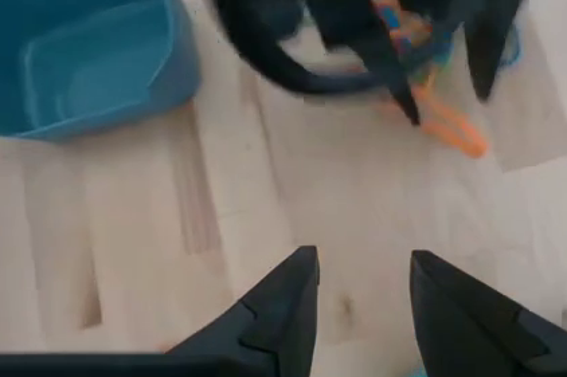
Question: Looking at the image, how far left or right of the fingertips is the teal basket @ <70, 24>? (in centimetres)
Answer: 20.1 cm to the left

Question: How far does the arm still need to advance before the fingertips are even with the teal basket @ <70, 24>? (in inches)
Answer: 9.7 in

